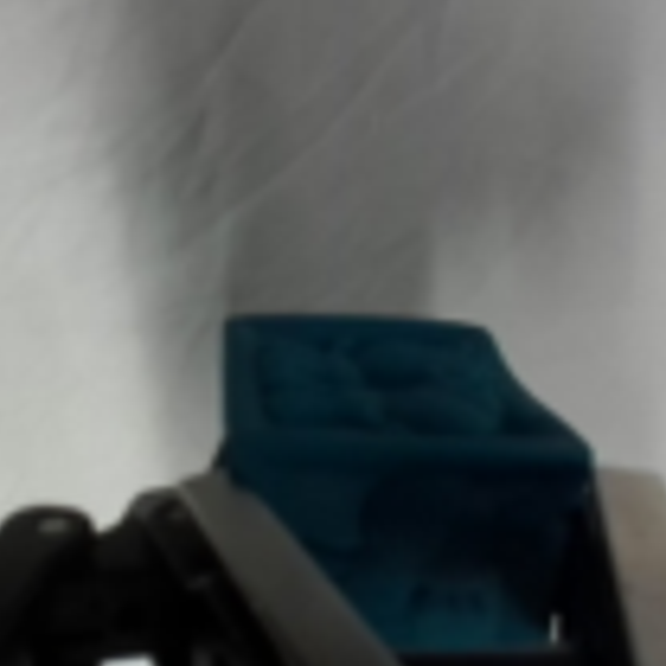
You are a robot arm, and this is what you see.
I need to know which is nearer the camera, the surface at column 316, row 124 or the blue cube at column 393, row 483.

Should be the blue cube at column 393, row 483.

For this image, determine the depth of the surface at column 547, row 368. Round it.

Somewhere near 25 cm.

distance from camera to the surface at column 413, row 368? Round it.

Somewhere near 14 cm.

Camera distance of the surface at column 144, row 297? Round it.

Roughly 23 cm.

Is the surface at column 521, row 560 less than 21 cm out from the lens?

yes

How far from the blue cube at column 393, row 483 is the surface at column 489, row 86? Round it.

approx 15 cm

